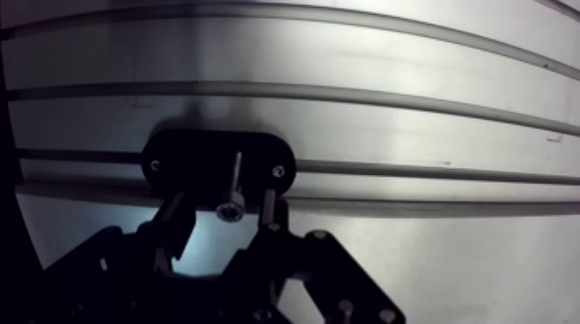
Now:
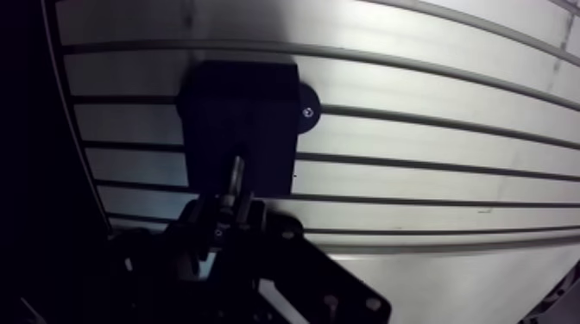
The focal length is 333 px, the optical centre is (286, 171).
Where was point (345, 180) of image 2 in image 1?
[357, 58]
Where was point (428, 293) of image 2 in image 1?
[489, 293]
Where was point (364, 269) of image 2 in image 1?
[400, 245]
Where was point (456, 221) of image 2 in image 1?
[522, 156]
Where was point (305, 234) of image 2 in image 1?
[301, 175]
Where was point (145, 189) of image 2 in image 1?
[64, 97]
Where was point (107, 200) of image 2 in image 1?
[20, 125]
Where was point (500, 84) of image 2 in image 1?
out of view
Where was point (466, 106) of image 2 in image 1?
out of view
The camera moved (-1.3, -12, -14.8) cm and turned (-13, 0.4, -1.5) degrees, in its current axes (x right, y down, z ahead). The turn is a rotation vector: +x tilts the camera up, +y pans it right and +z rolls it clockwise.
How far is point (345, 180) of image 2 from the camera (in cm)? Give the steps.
In image 1: (357, 58)
Lens distortion: too large to triangulate
Depth by eye ≈ 32.1 cm
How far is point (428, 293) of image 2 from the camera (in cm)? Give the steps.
In image 1: (489, 293)
Lens distortion: too large to triangulate
Depth by eye ≈ 44.5 cm
